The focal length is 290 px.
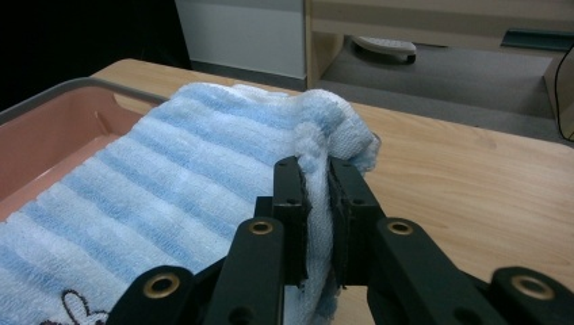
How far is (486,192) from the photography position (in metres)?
0.314

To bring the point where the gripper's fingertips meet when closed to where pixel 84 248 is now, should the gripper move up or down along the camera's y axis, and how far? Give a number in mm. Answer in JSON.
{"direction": "down", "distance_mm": 21}

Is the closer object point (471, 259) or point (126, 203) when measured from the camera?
point (126, 203)

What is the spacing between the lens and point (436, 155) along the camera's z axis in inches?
14.16

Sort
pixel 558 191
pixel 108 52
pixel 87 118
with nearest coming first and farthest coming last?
1. pixel 558 191
2. pixel 87 118
3. pixel 108 52

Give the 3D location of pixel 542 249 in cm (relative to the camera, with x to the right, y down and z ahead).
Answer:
(23.3, 7.9, 26.5)

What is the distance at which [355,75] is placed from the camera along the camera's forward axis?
166.5 centimetres

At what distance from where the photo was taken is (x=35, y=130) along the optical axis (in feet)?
1.173

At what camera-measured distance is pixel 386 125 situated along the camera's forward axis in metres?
0.408

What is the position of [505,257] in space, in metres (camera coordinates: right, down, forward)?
(0.197, 0.085, 0.261)

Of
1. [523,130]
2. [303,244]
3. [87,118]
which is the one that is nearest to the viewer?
[303,244]

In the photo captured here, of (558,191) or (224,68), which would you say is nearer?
(558,191)

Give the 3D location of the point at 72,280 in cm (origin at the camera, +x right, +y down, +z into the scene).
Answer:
(-6.9, 3.8, 9.4)

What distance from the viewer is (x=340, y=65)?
175.5 centimetres

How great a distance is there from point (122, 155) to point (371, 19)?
4.378 feet

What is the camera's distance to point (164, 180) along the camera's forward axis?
5.04 inches

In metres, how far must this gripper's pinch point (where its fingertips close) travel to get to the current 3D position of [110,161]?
0.094

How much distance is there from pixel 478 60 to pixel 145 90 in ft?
6.134

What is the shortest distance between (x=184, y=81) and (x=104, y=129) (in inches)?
6.73

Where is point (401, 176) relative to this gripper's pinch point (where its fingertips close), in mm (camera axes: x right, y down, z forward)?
(124, 7, 226)

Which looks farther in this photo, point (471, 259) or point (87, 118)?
point (87, 118)

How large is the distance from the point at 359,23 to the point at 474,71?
31.69 inches

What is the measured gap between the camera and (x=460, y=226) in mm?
286

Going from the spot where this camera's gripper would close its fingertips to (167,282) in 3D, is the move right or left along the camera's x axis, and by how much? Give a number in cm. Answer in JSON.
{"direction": "left", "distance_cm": 3.2}

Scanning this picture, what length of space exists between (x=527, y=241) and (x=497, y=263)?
42mm

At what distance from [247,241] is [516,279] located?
0.053m

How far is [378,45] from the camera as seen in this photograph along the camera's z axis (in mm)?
1707
